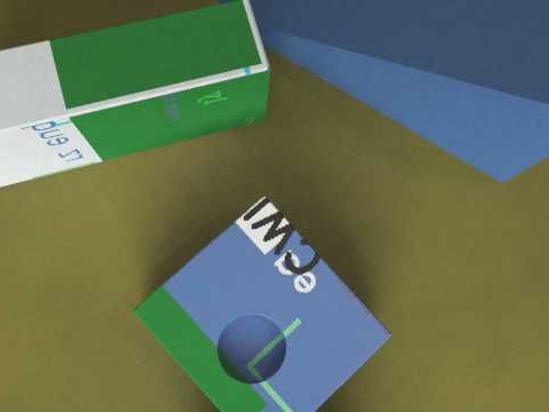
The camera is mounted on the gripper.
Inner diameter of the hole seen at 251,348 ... 0.023 m
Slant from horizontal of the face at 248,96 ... 90°
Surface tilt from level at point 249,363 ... 0°
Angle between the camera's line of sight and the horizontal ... 78°
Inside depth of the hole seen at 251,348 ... 0.007 m
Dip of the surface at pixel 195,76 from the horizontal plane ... 0°
